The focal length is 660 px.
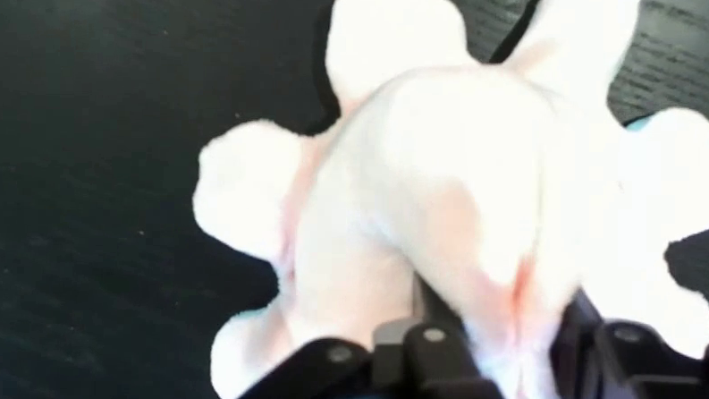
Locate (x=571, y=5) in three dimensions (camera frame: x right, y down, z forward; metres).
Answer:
(0.065, -0.058, 0.199)

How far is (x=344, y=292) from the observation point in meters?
0.170

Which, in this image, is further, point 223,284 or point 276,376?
point 223,284

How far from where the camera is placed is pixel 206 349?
233mm

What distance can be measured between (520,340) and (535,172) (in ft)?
0.130

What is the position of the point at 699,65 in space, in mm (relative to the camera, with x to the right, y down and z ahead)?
(117, -45, 223)

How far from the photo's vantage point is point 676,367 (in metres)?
0.115

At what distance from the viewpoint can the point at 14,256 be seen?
230 mm

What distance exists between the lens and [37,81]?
0.224 metres

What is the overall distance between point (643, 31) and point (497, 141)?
101 millimetres

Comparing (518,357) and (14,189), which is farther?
(14,189)

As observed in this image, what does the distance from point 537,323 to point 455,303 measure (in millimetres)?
20

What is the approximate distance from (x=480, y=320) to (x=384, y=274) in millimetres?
31

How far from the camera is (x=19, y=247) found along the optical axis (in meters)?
0.230

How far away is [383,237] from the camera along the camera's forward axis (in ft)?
0.534

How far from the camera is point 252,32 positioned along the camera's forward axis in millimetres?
222

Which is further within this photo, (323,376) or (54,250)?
(54,250)

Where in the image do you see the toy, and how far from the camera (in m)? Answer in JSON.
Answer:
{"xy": [464, 148], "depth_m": 0.154}
